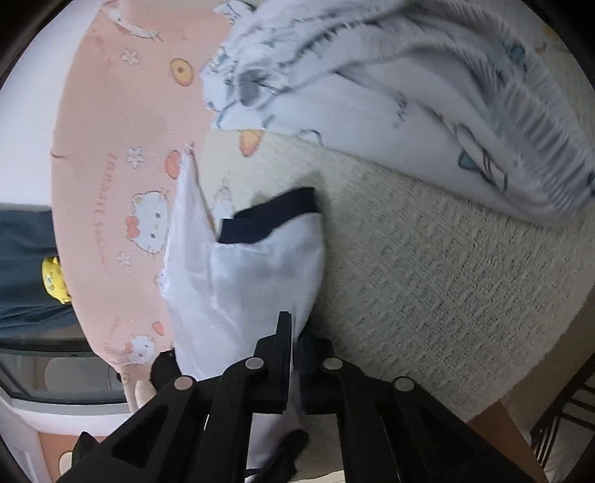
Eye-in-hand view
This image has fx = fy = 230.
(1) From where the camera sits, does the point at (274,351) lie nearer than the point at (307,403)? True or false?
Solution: false
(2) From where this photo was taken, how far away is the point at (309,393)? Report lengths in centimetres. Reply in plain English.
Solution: 7.2 centimeters, roughly.
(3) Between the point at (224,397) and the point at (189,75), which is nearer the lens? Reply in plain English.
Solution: Pretty sure it's the point at (224,397).
